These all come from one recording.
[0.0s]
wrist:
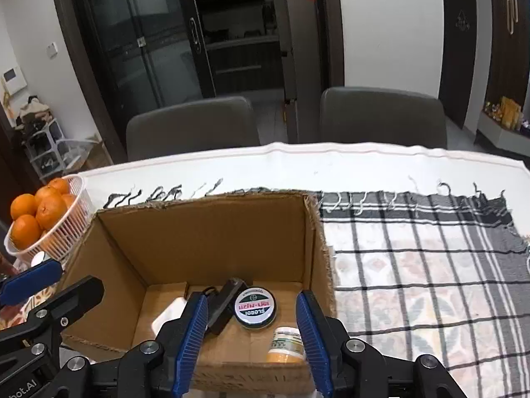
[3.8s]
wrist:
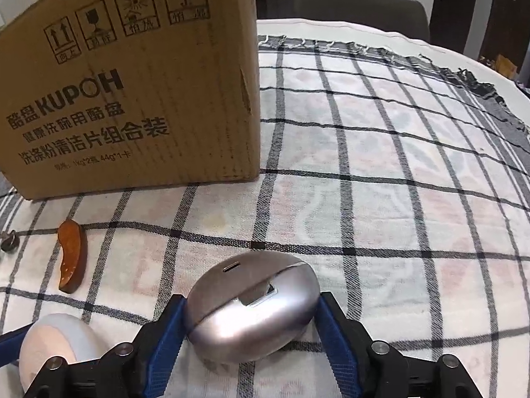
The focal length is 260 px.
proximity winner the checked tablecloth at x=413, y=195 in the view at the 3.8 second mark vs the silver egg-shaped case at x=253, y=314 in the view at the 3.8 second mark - the silver egg-shaped case
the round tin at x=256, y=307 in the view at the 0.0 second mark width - 0.047 m
